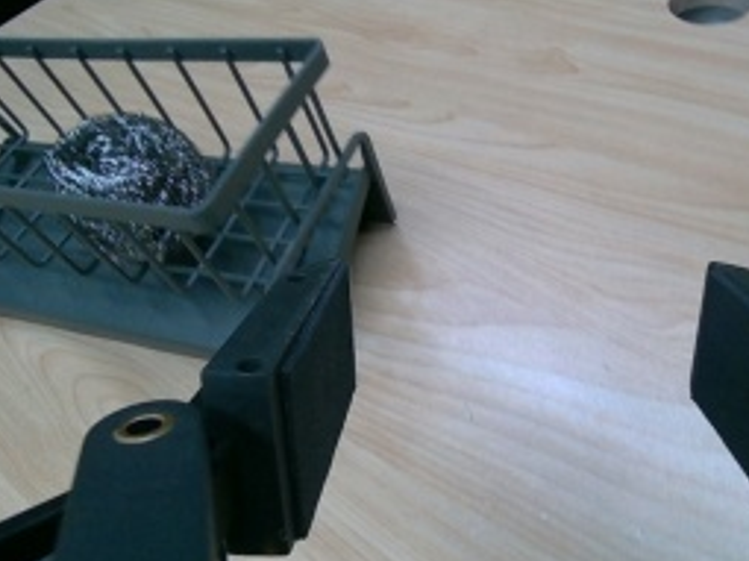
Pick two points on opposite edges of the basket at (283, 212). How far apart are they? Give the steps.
Physical span ~ 13.1 cm
Edges: (120, 335), (122, 39)
Apparent span = sqrt((122 - 120)**2 + (335 - 39)**2) = 296 px
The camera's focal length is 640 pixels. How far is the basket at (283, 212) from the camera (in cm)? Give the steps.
Depth = focal length * physical span / apparent span = 640 * 13.1 / 296 = 28.3 cm
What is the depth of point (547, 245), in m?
0.29
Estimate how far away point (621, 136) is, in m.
0.33
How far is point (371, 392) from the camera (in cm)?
26.3
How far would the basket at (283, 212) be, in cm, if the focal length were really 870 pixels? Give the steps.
Depth = focal length * physical span / apparent span = 870 * 13.1 / 296 = 38.5 cm
